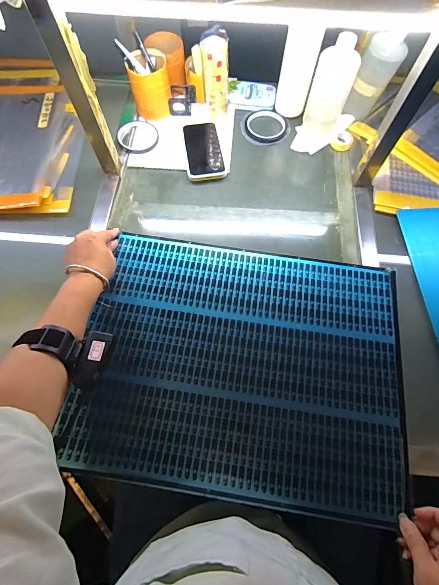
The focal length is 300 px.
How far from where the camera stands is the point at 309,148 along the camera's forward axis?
63.2 cm

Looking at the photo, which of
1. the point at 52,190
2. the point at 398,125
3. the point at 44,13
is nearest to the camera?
the point at 44,13

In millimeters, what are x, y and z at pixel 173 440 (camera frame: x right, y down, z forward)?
(-67, 213, 428)

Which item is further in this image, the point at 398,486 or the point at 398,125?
the point at 398,125

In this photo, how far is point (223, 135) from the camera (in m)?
0.640

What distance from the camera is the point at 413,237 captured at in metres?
0.558

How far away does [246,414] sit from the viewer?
17.35 inches

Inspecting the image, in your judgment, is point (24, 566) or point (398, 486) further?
point (398, 486)

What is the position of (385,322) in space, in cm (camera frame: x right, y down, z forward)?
(27.5, 4.9, 49.4)

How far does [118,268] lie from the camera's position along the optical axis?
1.738 ft

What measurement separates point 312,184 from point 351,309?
10.70 inches

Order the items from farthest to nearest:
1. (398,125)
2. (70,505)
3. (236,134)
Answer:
(70,505) → (236,134) → (398,125)

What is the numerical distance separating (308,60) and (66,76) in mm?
438

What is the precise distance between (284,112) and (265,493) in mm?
728

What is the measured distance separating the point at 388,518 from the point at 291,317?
0.295 metres

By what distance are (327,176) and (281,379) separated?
0.427 metres

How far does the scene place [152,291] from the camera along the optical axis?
0.513 metres

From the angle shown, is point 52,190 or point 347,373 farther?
point 52,190

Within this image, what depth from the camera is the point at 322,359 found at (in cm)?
47.0

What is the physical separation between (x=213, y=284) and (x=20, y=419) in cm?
32.3

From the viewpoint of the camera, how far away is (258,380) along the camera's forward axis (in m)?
0.458

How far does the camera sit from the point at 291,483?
409mm

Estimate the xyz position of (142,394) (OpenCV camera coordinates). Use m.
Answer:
(-0.117, 0.154, 0.450)
